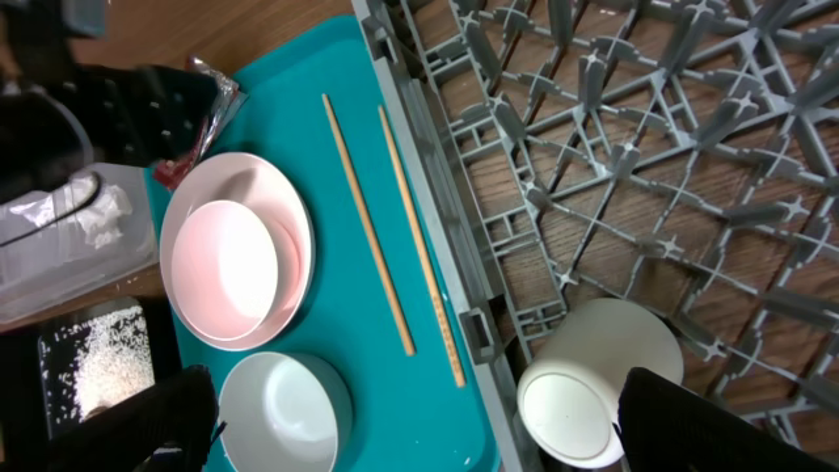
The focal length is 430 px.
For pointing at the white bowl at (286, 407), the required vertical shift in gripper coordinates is down.
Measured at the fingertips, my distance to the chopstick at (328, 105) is 334 millimeters.
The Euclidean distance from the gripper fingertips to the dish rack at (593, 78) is 209 millimeters.
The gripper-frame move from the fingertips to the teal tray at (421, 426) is 3 millimeters right, 216 millimeters down and 179 millimeters forward.
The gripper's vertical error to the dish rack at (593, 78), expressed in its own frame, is 53 millimeters up.
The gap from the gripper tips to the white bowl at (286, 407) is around 346 millimeters.
